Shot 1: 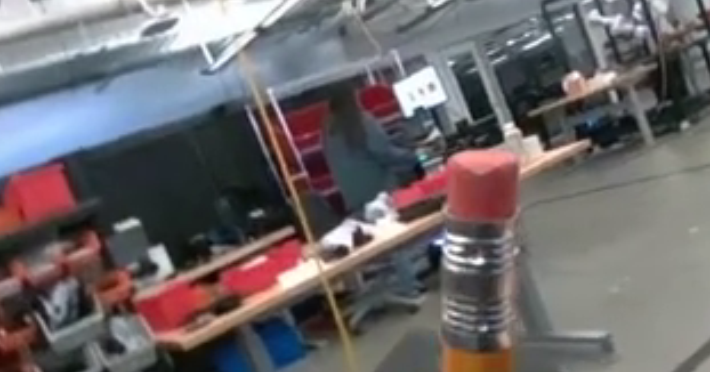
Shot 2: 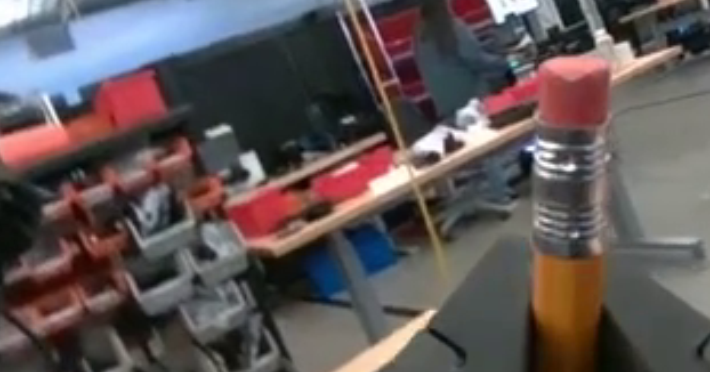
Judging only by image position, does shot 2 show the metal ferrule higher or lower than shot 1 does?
Higher.

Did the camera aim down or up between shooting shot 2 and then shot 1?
Up.

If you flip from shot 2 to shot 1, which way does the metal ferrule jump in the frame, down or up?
Down.

